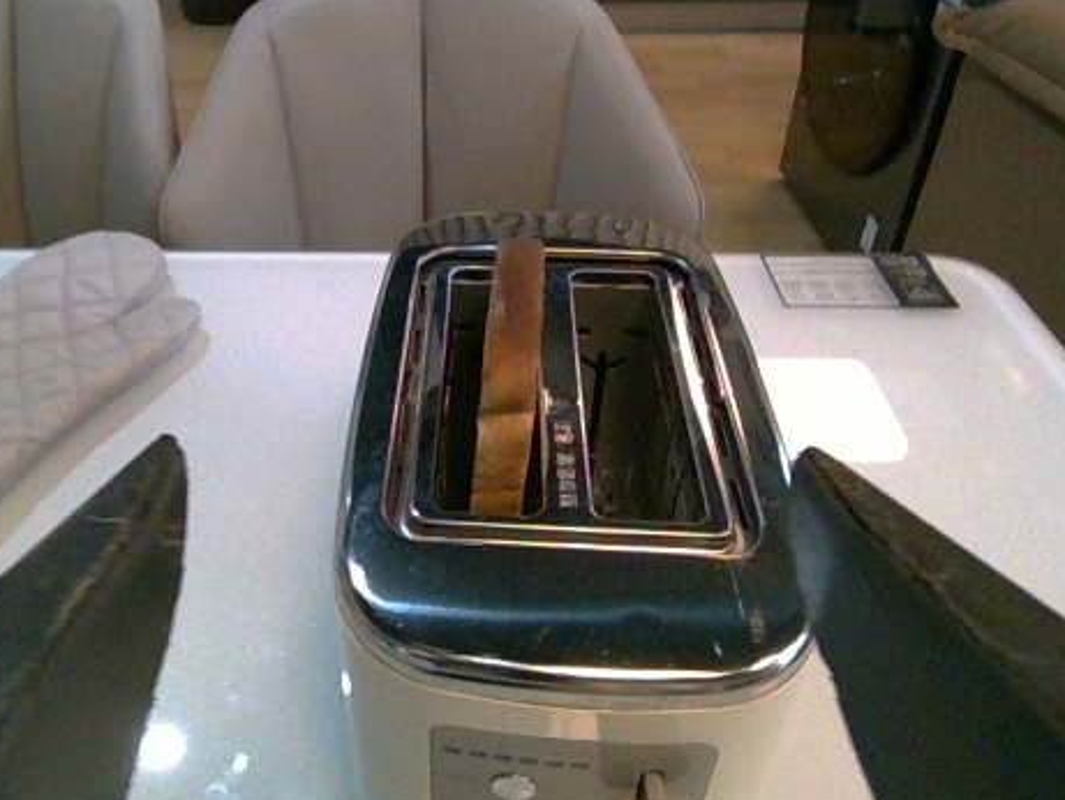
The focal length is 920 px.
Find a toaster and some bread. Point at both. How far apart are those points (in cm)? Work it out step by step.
Toaster: at (569, 625), depth ≈ 26.4 cm
Bread: at (509, 373), depth ≈ 31.0 cm
Difference across the image ≈ 6.8 cm
Depth difference = 31.0 - 26.4 = 4.6 cm
Total distance = √(difference across the image² + depth difference²) = √(6.8² + 4.6²) = 8.2 cm
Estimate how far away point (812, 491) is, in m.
0.096
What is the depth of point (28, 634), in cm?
7.0
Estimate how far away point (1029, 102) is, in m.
1.415
